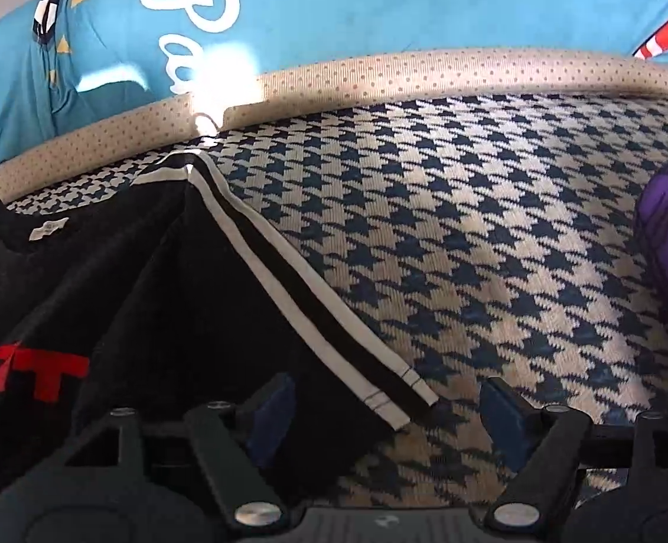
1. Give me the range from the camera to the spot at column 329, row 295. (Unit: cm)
20.7 cm
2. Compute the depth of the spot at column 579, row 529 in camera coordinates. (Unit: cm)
4.6 cm
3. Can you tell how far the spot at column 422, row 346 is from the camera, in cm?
18.7 cm
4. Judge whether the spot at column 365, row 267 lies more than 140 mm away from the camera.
yep
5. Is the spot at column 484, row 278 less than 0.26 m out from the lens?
yep
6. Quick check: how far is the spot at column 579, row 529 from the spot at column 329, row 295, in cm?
16.7 cm
